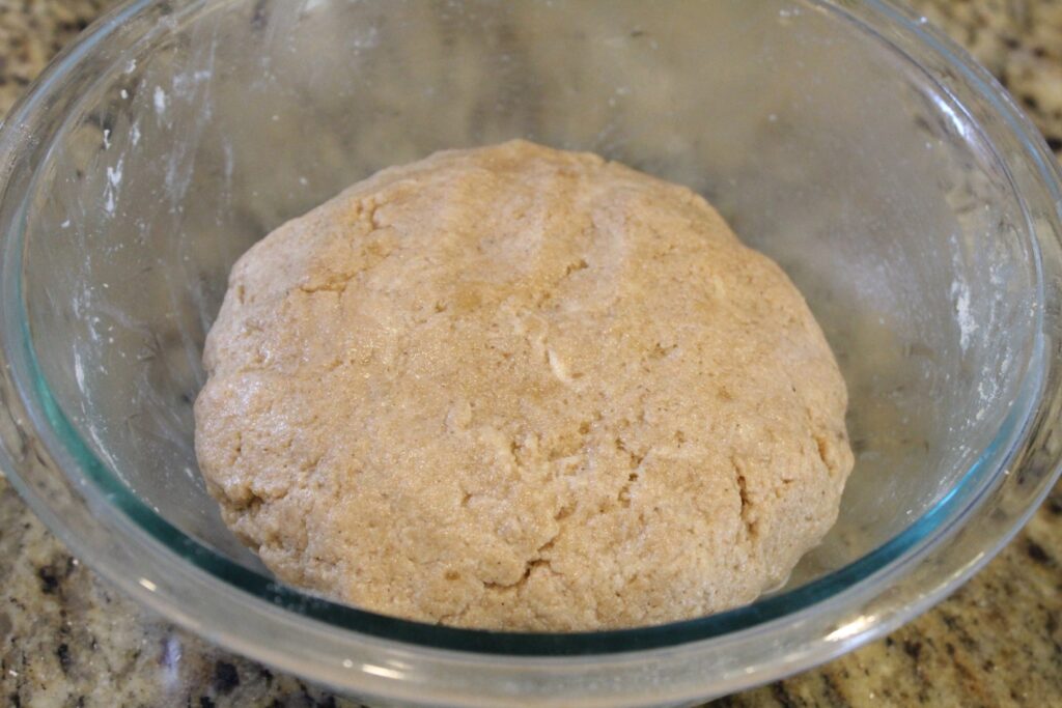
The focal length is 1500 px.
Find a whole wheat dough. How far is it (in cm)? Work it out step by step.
Position in the image: (520, 401)
Edges: (206, 364), (843, 428)
Size in the image = sqrt((843 - 206)^2 + (428 - 364)^2) = 640 px
True size ≈ 15.0 cm
Distance = focal length * true size / size in the image = 1500 * 15.0 / 640 = 35.2 cm
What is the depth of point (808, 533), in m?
0.35
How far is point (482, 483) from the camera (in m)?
0.34
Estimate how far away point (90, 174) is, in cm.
36.2
